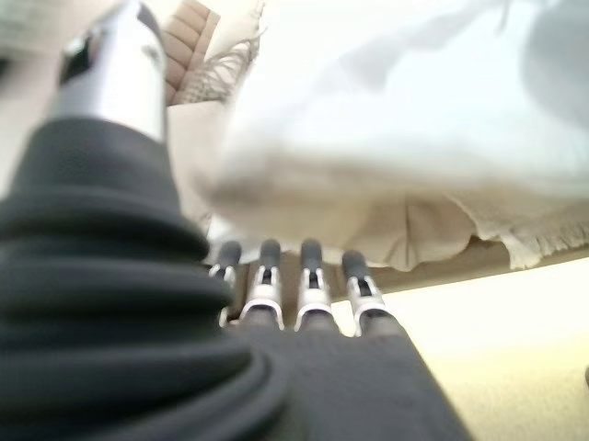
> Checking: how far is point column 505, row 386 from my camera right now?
49.2 cm
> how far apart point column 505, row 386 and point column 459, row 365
7.8 cm
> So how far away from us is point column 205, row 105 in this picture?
113.8 cm
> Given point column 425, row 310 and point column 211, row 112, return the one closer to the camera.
point column 425, row 310
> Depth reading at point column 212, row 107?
111.8 cm
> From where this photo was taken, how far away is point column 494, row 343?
52.7 cm
